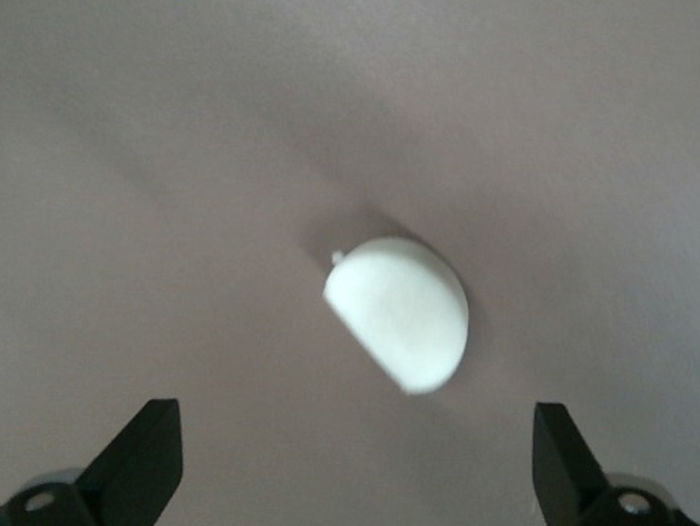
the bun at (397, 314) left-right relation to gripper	right
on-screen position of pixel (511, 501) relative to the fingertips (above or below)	below
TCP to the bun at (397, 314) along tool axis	0.076 m
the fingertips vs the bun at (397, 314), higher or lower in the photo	lower
